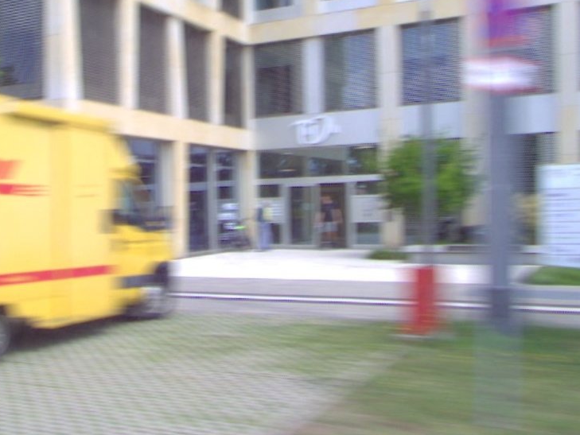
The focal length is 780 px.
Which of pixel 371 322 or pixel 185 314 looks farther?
pixel 185 314

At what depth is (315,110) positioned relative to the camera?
28006 millimetres

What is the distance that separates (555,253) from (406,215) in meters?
8.49

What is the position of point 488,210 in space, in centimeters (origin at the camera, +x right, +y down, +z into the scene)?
(222, -8, 934)

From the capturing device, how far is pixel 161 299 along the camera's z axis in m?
11.5

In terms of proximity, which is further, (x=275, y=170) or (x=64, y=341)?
(x=275, y=170)

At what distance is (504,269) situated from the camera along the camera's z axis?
9273mm

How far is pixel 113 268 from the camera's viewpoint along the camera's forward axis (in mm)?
10031

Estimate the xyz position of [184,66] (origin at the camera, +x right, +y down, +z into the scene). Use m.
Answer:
(-3.42, -4.65, 24.80)

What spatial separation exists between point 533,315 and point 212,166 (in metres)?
16.7

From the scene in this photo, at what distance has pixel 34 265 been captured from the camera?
8554 mm

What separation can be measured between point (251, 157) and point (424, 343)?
20.4 metres

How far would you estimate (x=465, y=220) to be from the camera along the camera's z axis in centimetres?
2632

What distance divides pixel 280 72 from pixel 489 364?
83.5 feet

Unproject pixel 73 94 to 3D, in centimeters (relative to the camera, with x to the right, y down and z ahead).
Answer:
(-539, -296, 1890)

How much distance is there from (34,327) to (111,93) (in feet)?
39.0

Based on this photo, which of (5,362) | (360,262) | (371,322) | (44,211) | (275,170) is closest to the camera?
(5,362)

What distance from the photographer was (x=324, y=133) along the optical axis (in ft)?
91.2

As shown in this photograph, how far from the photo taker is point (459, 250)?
21.7 meters

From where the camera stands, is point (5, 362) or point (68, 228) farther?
point (68, 228)

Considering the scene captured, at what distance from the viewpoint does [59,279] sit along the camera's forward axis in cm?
898

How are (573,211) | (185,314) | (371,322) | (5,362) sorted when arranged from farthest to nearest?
(573,211) → (185,314) → (371,322) → (5,362)

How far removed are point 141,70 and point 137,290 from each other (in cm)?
1272
